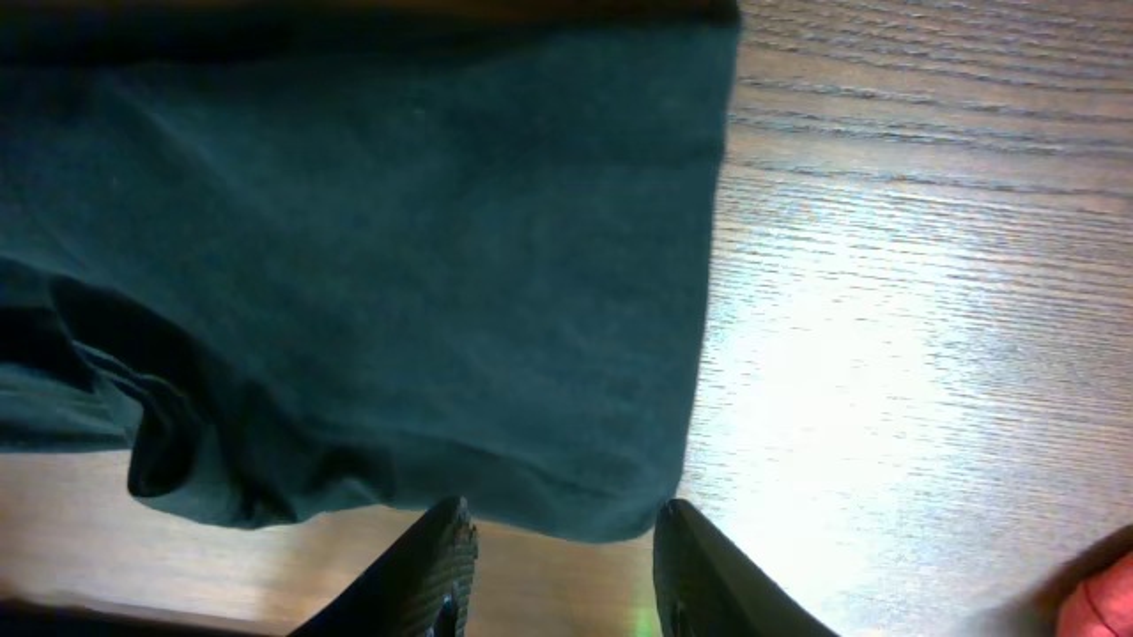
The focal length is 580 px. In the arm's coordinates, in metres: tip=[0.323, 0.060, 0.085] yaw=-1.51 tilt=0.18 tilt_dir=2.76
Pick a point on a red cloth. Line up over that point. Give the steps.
Red cloth: at (1091, 613)
Where the gripper would land: (587, 265)
Offset right in the picture ≈ 0.209 m
Offset up in the picture ≈ -0.144 m
Picture right, in the arm's axes = (cos(yaw), sin(yaw)) = (cos(-1.51), sin(-1.51)) = (0.061, -0.998)
Picture up, in the arm's axes = (-sin(yaw), cos(yaw)) = (0.998, 0.061)
Move = offset right × picture right + offset up × picture up = 0.209 × (0.061, -0.998) + (-0.144) × (0.998, 0.061) = (-0.131, -0.217) m
Target = tip + move = (0.323, 0.060) + (-0.131, -0.217) = (0.192, -0.157) m
Distance to move = √((-0.131)² + (-0.217)²) = 0.253 m
Lined up already (within 0.02 m)? 0.253 ≥ 0.02, so no
